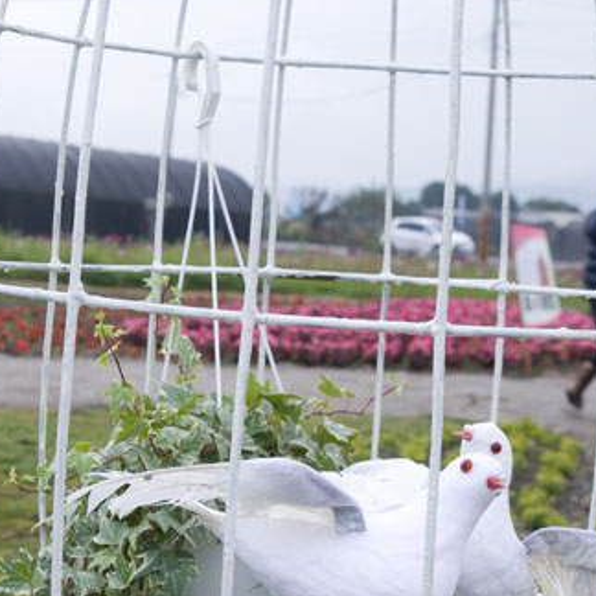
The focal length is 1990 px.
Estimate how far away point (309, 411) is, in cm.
171.4
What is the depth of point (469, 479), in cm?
139.3
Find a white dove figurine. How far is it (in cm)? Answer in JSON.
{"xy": [332, 538], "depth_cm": 137.1}
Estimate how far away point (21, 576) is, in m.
1.53
